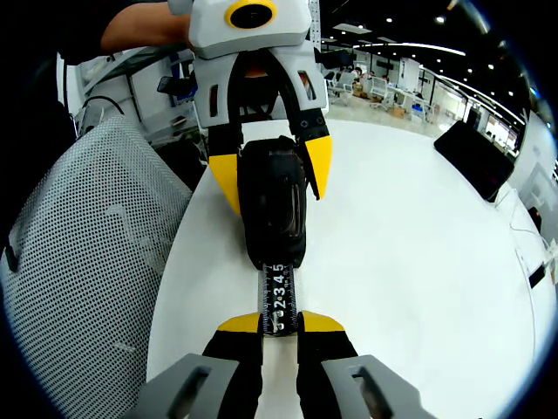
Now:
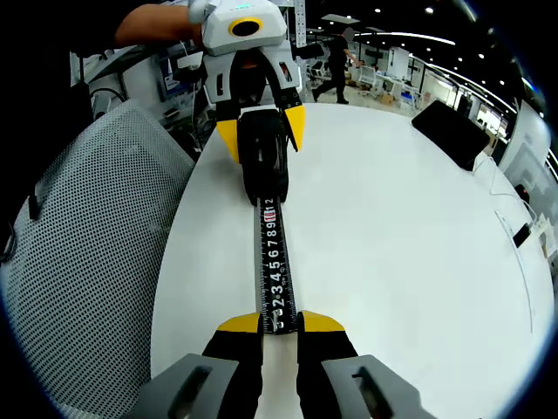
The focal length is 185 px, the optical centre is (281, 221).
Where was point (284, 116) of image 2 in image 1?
[303, 149]
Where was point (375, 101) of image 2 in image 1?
[386, 114]
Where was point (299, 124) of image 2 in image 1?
[324, 162]
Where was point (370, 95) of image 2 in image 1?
[381, 107]
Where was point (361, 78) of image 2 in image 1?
[372, 90]
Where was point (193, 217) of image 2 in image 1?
[184, 272]
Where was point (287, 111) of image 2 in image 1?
[308, 143]
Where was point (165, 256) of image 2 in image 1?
[153, 316]
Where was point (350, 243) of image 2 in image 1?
[370, 322]
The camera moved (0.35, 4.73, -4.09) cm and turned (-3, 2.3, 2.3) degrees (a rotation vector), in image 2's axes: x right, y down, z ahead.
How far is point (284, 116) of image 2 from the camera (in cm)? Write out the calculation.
Same point in image 1: (303, 149)
Lens distortion: too large to triangulate
Estimated depth ~ 16.6 cm
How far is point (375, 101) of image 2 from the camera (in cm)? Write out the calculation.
Same point in image 1: (386, 114)
Lens distortion: too large to triangulate
Estimated depth ~ 287.7 cm
